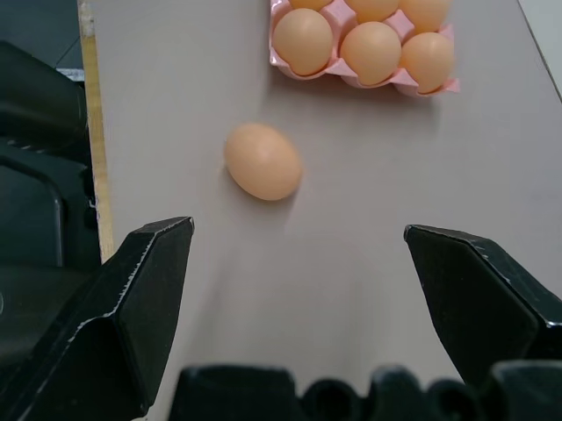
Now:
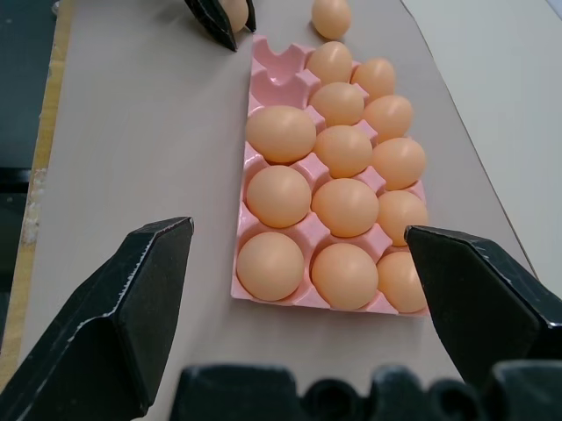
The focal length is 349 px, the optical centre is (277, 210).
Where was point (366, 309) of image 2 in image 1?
[390, 80]
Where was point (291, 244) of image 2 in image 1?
[321, 19]
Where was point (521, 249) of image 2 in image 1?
[542, 59]
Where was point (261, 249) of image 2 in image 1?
[294, 21]
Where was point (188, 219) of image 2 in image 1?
on the gripper
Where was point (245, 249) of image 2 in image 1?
[280, 26]
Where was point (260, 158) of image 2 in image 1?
out of view
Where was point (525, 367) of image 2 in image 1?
on the gripper
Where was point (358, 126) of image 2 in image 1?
out of view
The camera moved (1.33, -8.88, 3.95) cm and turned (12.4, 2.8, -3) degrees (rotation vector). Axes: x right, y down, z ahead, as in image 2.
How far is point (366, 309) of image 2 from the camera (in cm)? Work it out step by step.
In image 1: (390, 80)
Lens distortion: small
Without the rotation = (390, 80) rotated by (-12.4, -2.8, 3) degrees = (370, 167)
Shift in y = 167 - 309 = -142 px
Pixels from centre = 167 - 210 = -43 px
Depth = (focal length · move down - pixels from centre · move ahead) / shift = (349 · (-8.88) - (-43) · 3.95) / (-142) = (-3099.12 - (-169.85)) / (-142) = -2929.27 / (-142) = 20.6 cm
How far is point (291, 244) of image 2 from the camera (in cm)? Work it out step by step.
In image 1: (321, 19)
Lens distortion: small
Without the rotation = (321, 19) rotated by (-12.4, -2.8, 3) degrees = (308, 111)
Shift in y = 111 - 244 = -133 px
Pixels from centre = 111 - 210 = -99 px
Depth = (focal length · move down - pixels from centre · move ahead) / shift = (349 · (-8.88) - (-99) · 3.95) / (-133) = (-3099.12 - (-391.05)) / (-133) = -2708.07 / (-133) = 20.4 cm
